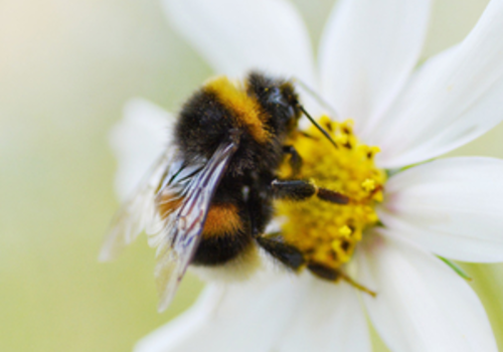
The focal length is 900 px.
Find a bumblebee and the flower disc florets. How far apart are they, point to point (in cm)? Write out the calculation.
Bumblebee: pixel (221, 181), depth ≈ 5.6 cm
Flower disc florets: pixel (335, 175), depth ≈ 6.2 cm
Offset in the image plane ≈ 0.8 cm
Depth offset = 6.2 - 5.6 = 0.6 cm
Straight-line distance = √(offset in the image plane² + depth offset²) = √(0.8² + 0.6²) = 1.0 cm
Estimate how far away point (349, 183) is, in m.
0.062
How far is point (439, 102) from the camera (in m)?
0.058
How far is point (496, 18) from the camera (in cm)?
5.3
